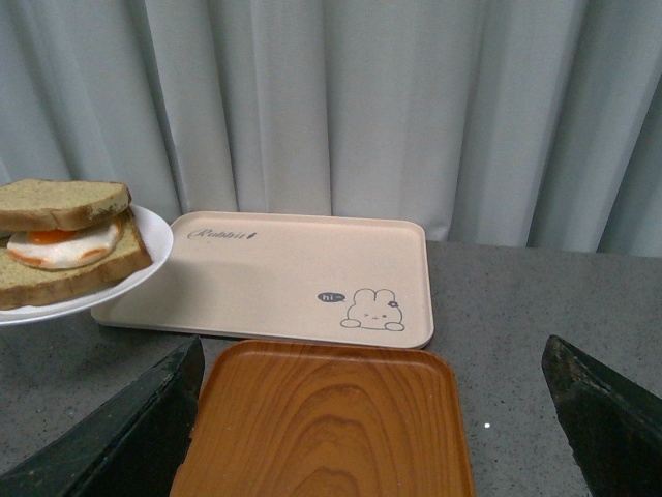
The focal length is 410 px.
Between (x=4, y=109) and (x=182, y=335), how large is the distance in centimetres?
46.6

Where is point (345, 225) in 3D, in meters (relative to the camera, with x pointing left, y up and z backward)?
(-0.021, 0.042, -0.620)

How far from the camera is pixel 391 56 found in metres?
0.492

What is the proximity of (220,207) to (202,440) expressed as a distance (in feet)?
1.269

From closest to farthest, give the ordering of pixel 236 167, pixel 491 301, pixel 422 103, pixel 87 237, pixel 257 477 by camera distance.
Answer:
pixel 257 477, pixel 87 237, pixel 491 301, pixel 422 103, pixel 236 167

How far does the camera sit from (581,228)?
1.854 feet

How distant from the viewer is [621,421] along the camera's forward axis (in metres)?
0.075

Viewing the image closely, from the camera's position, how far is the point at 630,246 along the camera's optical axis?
57.2cm

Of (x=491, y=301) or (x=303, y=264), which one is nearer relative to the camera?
(x=491, y=301)

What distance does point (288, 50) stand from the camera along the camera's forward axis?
1.616 feet

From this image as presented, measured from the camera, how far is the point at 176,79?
0.523 meters

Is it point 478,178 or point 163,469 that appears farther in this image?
point 478,178

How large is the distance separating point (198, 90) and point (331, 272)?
11.58 inches

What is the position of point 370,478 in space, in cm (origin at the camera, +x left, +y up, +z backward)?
(-2.8, -16.5, -29.9)

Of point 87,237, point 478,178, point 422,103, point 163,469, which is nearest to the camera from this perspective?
point 163,469

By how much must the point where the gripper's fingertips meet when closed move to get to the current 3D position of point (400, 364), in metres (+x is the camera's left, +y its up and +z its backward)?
(-0.058, -0.084, -0.292)

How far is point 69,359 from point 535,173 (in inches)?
22.93

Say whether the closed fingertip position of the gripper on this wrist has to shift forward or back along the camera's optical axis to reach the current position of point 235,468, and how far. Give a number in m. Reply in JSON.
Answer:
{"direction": "forward", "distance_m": 0.207}

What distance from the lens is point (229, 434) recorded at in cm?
33.2

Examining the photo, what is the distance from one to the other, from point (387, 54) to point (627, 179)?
35.7 cm

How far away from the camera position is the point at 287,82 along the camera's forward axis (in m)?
0.513

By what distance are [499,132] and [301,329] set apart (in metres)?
0.354

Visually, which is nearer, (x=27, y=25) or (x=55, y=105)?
(x=27, y=25)

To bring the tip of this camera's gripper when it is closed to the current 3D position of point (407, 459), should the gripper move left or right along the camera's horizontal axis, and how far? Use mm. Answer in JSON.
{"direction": "right", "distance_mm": 49}

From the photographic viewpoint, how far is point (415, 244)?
57.3 centimetres

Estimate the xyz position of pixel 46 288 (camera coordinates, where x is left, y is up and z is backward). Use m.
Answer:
(0.225, -0.028, -0.321)

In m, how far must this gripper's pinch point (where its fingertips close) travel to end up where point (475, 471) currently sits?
0.268
